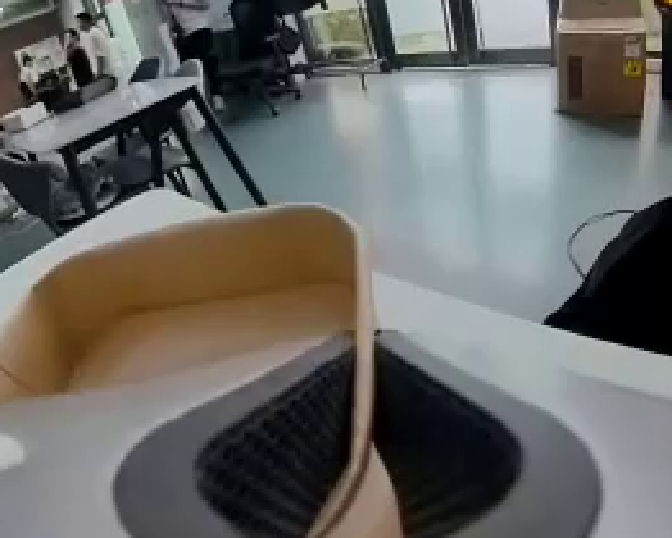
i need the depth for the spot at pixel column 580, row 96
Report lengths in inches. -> 68 in
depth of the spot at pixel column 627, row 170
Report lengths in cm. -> 142 cm
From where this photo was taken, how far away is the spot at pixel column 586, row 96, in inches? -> 68 in
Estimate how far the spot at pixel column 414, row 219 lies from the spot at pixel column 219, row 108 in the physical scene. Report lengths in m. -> 2.86 m
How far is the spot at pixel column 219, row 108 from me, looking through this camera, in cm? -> 362 cm
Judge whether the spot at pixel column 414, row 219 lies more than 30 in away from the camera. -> Yes
